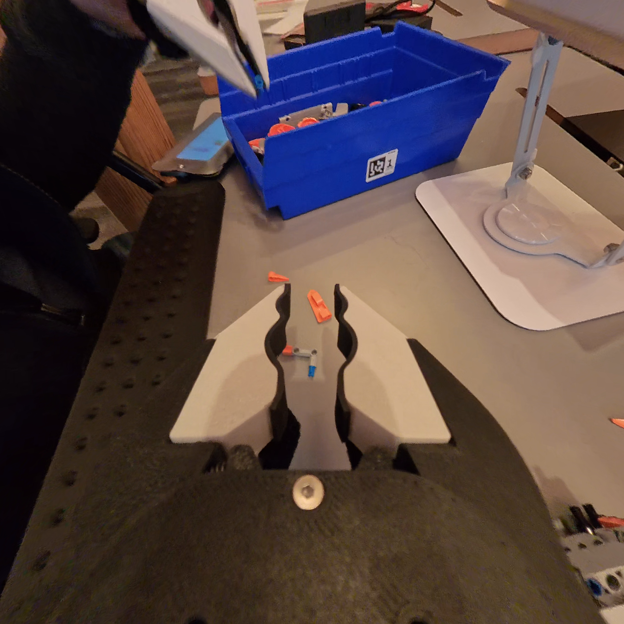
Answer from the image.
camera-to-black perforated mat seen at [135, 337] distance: 24 cm
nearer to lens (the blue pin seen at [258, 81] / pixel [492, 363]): the blue pin seen at [258, 81]
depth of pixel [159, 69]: 297 cm
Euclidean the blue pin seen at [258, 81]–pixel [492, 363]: 27 cm
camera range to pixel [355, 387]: 8 cm
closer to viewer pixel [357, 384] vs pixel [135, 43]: pixel [357, 384]
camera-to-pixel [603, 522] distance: 14 cm
